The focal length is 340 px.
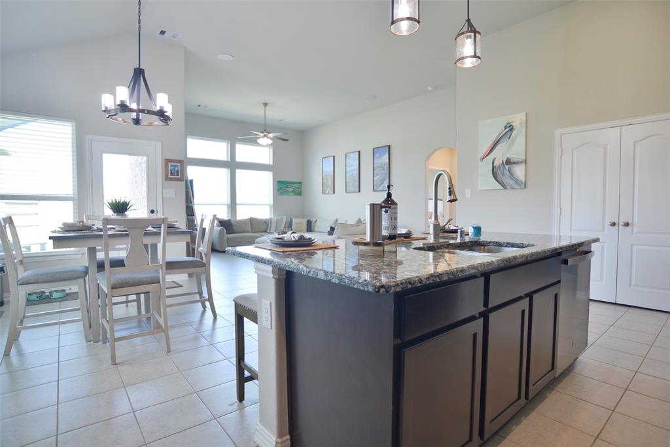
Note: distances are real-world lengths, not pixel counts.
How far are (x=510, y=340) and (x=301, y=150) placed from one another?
30.2 feet

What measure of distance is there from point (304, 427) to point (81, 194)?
458 cm

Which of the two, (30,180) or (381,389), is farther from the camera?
(30,180)

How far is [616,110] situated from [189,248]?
588 cm

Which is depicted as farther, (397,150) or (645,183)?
(397,150)

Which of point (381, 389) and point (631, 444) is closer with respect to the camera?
point (381, 389)

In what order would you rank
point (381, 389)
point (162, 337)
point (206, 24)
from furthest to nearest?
point (206, 24), point (162, 337), point (381, 389)

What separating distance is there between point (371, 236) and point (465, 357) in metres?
0.60

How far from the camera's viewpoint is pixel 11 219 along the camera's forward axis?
2.60 metres

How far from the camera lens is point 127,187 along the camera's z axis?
4.73 meters

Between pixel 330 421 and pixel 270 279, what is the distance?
58cm

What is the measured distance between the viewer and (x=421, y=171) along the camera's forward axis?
273 inches

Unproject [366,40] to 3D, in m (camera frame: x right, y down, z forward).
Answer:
(0.42, -2.50, 4.61)

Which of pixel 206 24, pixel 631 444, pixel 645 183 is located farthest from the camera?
pixel 206 24

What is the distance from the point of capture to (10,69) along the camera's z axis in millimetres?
3984

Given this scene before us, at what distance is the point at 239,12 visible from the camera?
3994 millimetres

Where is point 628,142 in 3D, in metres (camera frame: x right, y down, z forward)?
(3.09, -0.85, 3.56)

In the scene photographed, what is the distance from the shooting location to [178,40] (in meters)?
4.71

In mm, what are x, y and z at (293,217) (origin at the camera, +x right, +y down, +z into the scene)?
(-1216, -172, 9883)

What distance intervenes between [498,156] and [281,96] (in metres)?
4.46

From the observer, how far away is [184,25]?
14.2 ft

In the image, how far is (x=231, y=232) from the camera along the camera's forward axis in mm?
8406

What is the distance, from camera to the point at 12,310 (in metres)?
2.46
